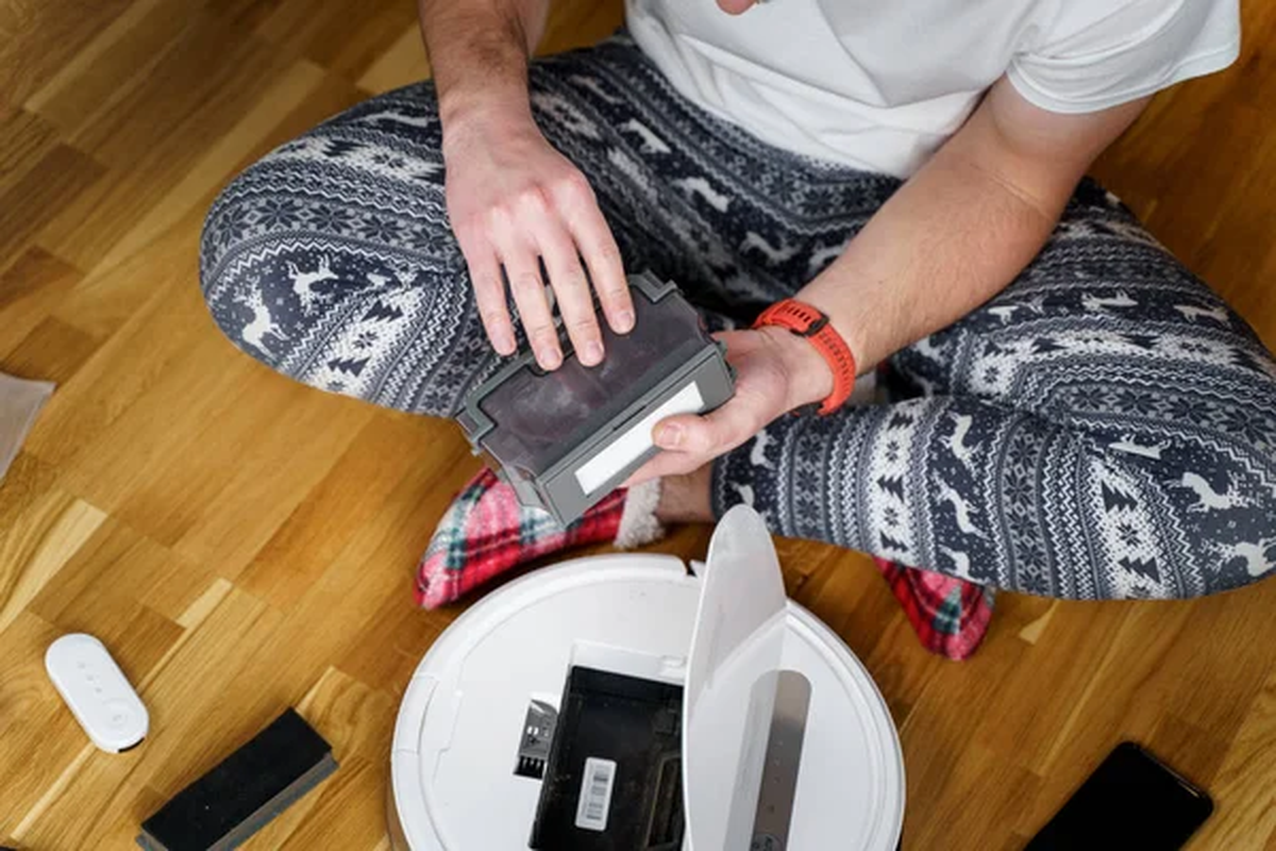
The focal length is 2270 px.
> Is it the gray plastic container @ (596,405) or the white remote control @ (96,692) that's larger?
gray plastic container
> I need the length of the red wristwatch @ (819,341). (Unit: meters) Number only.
0.08
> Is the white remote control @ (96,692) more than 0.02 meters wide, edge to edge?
Yes.
